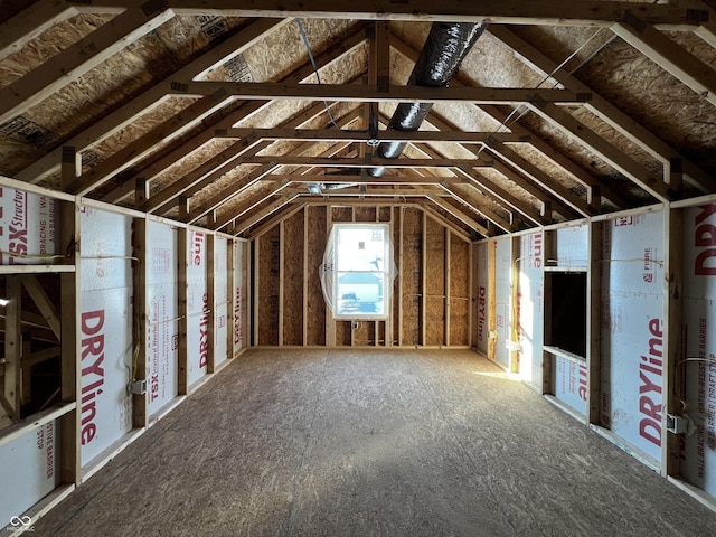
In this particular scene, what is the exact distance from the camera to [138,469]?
2.75m

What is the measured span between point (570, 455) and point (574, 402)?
3.74ft

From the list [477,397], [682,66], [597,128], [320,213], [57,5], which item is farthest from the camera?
[320,213]

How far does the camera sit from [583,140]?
9.09ft

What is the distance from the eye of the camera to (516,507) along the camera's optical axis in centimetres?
232

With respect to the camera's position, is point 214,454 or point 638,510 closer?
point 638,510

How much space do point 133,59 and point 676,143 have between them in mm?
3769

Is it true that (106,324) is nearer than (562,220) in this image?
Yes

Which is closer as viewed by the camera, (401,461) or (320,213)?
(401,461)

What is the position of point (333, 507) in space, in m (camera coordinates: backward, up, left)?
(-2.30, -1.53, 0.15)

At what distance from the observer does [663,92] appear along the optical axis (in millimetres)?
2352

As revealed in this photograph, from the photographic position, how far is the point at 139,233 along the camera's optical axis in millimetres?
3408

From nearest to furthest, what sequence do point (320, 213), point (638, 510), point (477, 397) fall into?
point (638, 510), point (477, 397), point (320, 213)

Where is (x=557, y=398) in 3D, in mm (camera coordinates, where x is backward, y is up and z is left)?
(-4238, -1539, -2358)

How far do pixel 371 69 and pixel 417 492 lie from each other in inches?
138

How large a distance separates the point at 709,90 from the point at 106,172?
3784mm

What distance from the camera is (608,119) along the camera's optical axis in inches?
99.6

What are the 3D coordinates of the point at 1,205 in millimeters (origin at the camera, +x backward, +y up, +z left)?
(-2053, 362, 2038)

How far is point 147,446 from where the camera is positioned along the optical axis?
3.09 metres

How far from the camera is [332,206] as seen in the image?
22.8 feet

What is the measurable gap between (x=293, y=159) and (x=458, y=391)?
3465 mm

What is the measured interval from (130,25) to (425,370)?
5039 mm

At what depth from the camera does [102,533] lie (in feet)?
6.86
